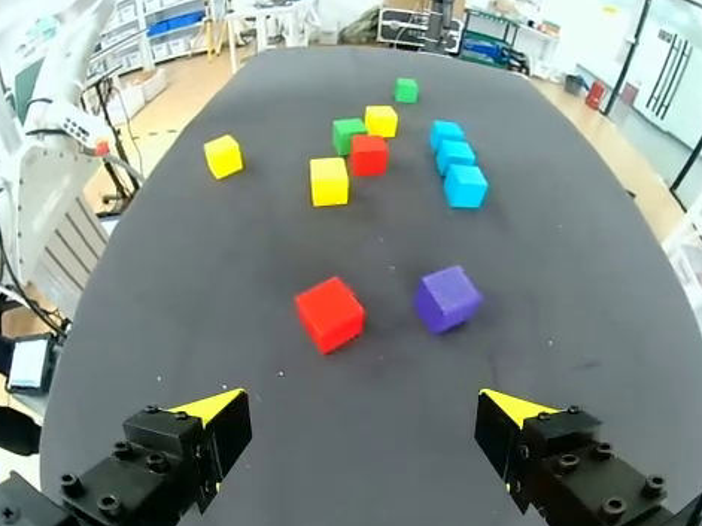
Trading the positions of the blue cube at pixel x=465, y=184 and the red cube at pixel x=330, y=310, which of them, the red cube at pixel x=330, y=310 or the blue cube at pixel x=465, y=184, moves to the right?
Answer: The red cube.
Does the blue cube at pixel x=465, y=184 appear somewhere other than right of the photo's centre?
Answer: No.
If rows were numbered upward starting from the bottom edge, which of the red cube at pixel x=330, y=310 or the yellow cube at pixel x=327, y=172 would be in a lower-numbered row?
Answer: The red cube.
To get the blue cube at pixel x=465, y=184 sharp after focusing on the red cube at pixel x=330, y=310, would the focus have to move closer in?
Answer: No.
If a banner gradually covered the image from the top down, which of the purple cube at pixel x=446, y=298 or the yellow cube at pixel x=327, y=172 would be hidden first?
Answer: The yellow cube.
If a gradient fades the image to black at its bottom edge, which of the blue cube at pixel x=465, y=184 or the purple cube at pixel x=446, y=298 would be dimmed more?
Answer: The purple cube.
